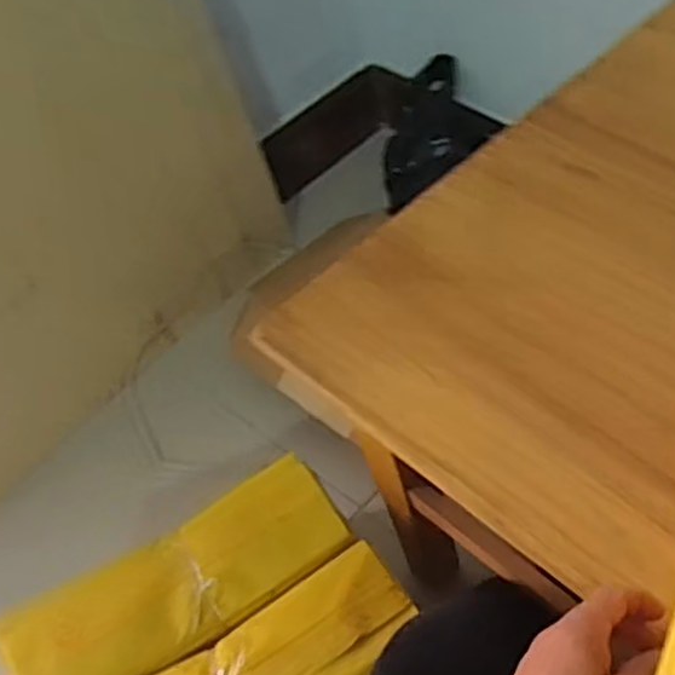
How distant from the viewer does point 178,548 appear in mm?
772

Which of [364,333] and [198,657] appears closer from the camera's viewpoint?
[364,333]

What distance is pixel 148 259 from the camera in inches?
46.78

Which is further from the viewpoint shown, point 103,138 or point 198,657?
point 103,138

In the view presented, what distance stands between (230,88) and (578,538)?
0.882 metres

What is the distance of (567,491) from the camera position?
1.552 feet

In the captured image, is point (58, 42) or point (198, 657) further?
point (58, 42)

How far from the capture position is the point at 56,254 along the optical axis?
3.657ft

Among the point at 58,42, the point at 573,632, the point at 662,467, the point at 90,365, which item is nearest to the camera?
the point at 573,632

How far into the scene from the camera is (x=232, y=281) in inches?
49.40

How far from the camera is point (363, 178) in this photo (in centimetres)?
134.9

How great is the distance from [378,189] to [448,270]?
0.747 m

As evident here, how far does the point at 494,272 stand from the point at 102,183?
67.8 cm

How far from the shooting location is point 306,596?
28.60 inches

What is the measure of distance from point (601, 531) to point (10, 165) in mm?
868

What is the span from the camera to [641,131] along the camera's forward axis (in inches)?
25.77

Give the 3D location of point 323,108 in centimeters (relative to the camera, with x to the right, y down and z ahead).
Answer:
(-0.7, -35.0, 132.4)

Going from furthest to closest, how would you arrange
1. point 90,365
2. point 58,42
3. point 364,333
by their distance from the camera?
point 90,365
point 58,42
point 364,333

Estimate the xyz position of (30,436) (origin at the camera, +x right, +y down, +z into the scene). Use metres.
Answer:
(-0.390, 0.140, 1.127)

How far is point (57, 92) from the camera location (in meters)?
1.069

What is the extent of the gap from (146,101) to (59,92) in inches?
3.98

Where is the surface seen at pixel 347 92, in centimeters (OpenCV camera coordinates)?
(3.1, -37.9, 133.3)

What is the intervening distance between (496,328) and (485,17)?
83.0cm
